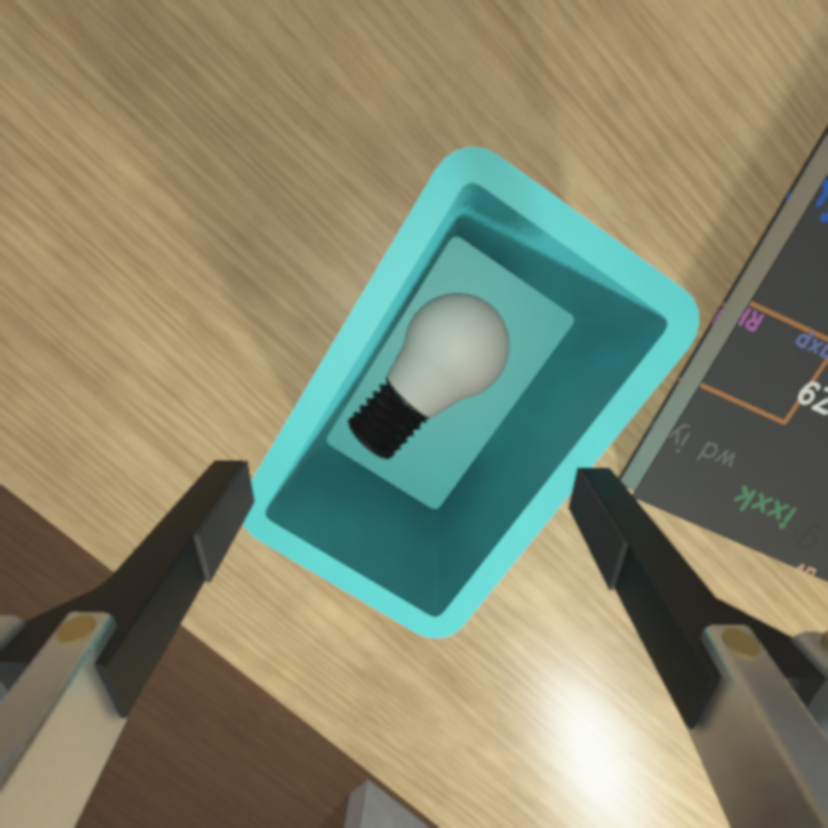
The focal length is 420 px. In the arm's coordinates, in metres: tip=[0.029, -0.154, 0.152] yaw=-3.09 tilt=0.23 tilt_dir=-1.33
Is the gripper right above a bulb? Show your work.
Bulb: at (433, 370)
Spot straight below the gripper: (421, 409)
Gap right in the picture ≈ 0.005 m
Gap up in the picture ≈ 0.024 m
Picture right, in the arm's axes = (cos(yaw), sin(yaw)) = (cos(-3.09), sin(-3.09)) = (-0.999, -0.052)
Picture up, in the arm's axes = (-sin(yaw), cos(yaw)) = (0.052, -0.999)
Move = gap right × picture right + gap up × picture up = 0.005 × (-0.999, -0.052) + 0.024 × (0.052, -0.999) = (-0.004, -0.024) m
Target = tip + move = (0.029, -0.154) + (-0.004, -0.024) = (0.025, -0.178) m
Distance to move = √((-0.004)² + (-0.024)²) = 0.024 m
Lined up (within 0.02 m)? 0.024 ≥ 0.02, so no
